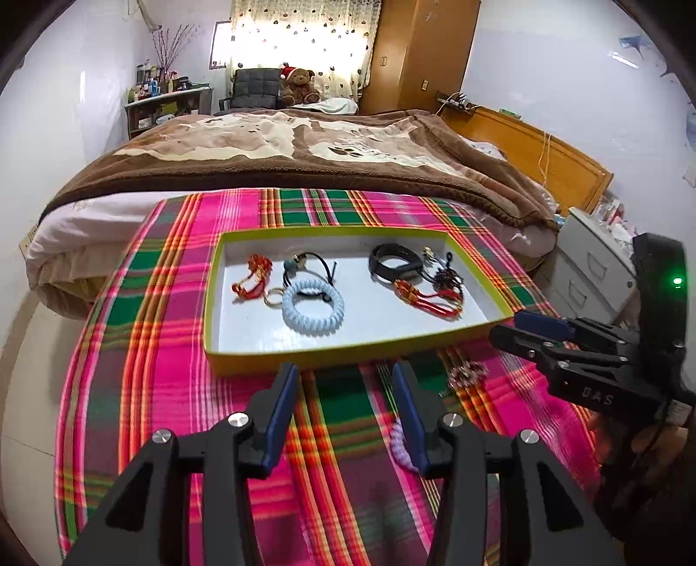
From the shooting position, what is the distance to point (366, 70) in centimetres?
182.7

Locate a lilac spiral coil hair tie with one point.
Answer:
(403, 446)

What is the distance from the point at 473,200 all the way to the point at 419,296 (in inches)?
20.62

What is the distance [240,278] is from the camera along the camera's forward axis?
25.2 cm

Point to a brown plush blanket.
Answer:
(270, 148)

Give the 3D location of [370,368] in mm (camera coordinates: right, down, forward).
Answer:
(22, 55, 208)

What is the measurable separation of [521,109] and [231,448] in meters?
1.97

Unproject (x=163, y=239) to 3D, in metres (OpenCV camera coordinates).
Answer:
(-0.229, -0.076, 0.278)

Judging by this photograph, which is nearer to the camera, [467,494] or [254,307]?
[467,494]

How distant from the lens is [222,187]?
0.48 meters

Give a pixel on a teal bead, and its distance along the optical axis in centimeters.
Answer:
(291, 265), 26.3 centimeters

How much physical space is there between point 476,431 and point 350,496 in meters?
0.11

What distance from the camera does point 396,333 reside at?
0.23 meters

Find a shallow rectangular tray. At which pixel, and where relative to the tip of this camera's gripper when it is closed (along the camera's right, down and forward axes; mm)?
(428, 337), offset (66, -5, 71)

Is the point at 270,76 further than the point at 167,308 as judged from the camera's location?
Yes

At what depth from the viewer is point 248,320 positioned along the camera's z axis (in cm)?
21.8

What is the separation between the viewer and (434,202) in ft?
1.54

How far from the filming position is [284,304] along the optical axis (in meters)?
0.23

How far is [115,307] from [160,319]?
63 mm

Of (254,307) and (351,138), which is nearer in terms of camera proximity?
(254,307)

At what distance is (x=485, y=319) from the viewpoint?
270mm
